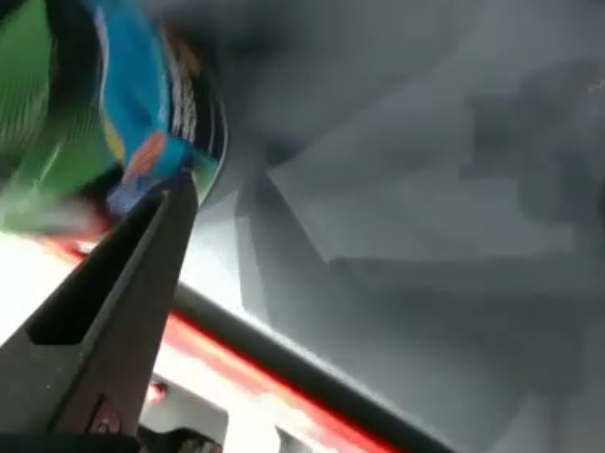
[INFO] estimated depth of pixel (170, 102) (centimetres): 12.7
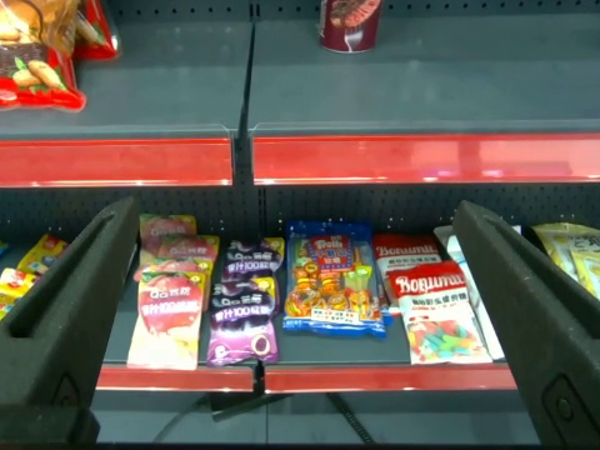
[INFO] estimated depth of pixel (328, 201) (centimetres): 79.0
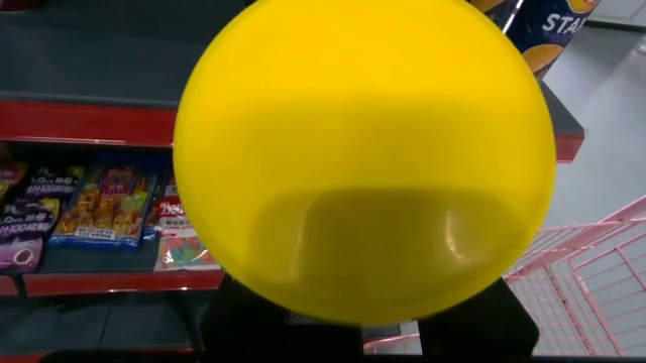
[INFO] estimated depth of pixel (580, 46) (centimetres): 286.3
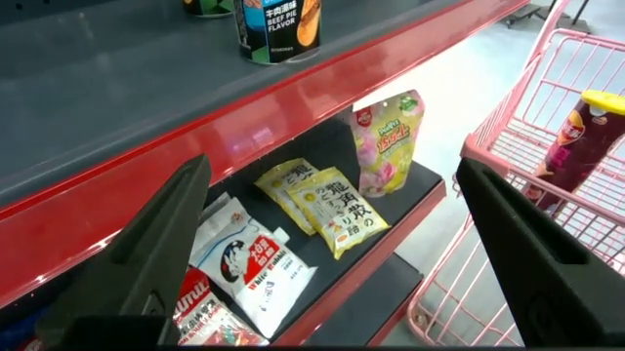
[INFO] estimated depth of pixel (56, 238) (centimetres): 16.1
